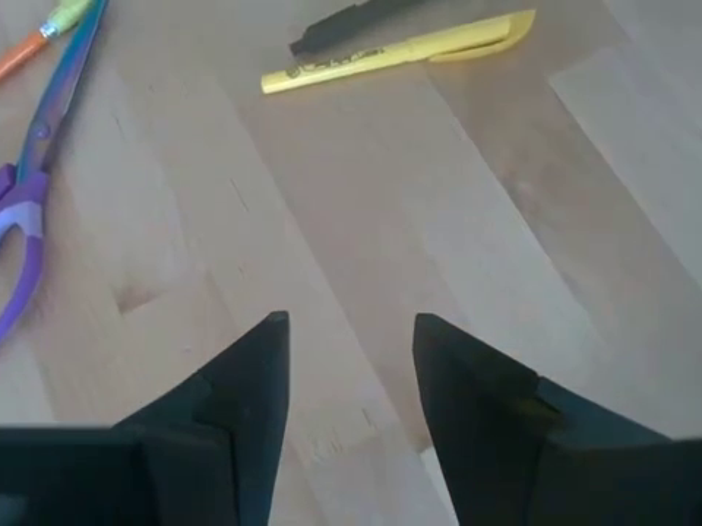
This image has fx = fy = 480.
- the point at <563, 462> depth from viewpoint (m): 0.054
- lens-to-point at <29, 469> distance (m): 0.034
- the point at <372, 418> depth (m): 0.206
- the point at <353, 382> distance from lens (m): 0.209
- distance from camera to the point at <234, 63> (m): 0.244
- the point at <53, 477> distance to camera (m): 0.034
